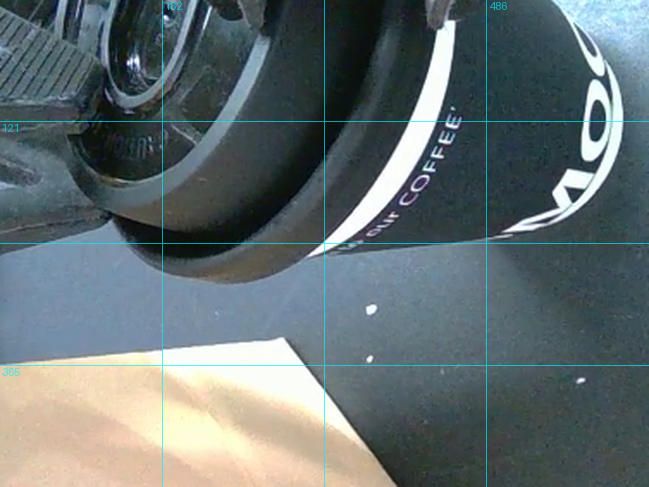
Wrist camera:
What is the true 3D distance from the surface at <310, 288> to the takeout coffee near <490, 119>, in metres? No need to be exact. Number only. 0.16
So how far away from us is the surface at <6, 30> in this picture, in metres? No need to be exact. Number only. 0.12
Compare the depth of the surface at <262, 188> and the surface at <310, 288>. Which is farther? surface at <310, 288>
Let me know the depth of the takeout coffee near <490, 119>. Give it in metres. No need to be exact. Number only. 0.11
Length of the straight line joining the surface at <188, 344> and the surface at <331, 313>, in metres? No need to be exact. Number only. 0.10
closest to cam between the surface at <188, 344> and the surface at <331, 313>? surface at <331, 313>
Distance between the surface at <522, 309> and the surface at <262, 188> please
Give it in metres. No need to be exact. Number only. 0.12
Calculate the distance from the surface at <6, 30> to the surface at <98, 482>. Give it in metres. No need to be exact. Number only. 0.11
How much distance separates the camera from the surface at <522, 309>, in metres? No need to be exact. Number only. 0.20
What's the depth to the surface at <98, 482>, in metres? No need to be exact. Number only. 0.18
